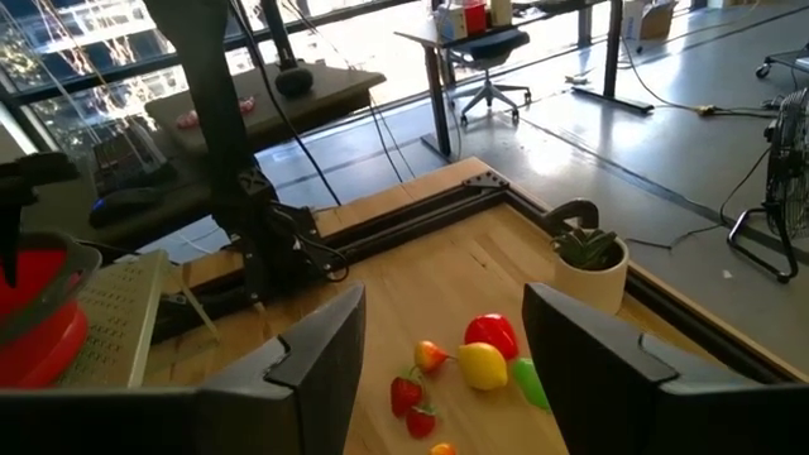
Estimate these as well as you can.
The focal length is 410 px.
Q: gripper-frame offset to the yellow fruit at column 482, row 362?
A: right 0.057 m / down 0.208 m / forward 0.232 m
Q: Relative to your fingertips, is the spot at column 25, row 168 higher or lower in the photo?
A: higher
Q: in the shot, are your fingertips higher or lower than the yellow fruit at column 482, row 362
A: higher
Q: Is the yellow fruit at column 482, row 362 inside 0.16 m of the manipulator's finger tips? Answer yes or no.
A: no
